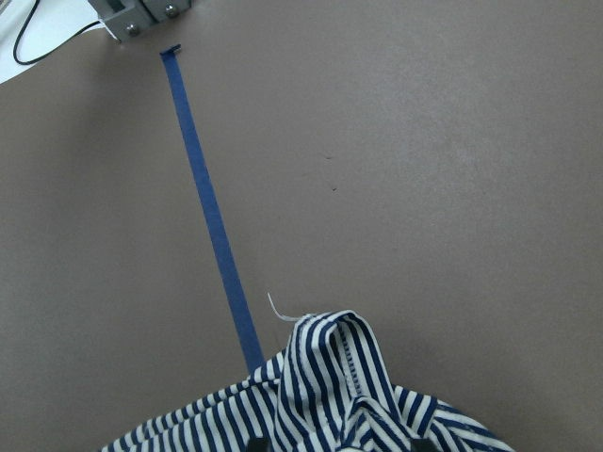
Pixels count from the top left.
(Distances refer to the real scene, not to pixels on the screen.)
Operator: How far is it from pixel [270, 122] over to pixel [80, 320]? A rough figure will do. Tell me briefly.
Robot: Looks like 17 cm.
Operator: How far is it from pixel [484, 428] over to pixel [213, 243]? A rough figure will do. Tell me briefly.
Robot: Looks like 17 cm.
Operator: How far is it from pixel [308, 294] over to pixel [522, 269]? A rough figure will do. Tell me briefly.
Robot: Looks like 11 cm.
Operator: Say which is more distant from the camera: pixel [522, 269] or pixel [270, 122]. Answer in a sentence.
Robot: Pixel [270, 122], it's more distant.
Operator: How far into the scene is pixel [213, 243], counting from the camera? A rough figure will do. Tell me briefly.
Robot: Around 26 cm.
Operator: Seen from the camera, which is farther off, pixel [308, 294] or pixel [415, 420]? Answer in a sentence.
Robot: Pixel [308, 294] is farther.
Operator: How far off is pixel [484, 428] from whoever took this picture? A rough figure will do. Tell me briefly.
Robot: Looks like 19 cm.
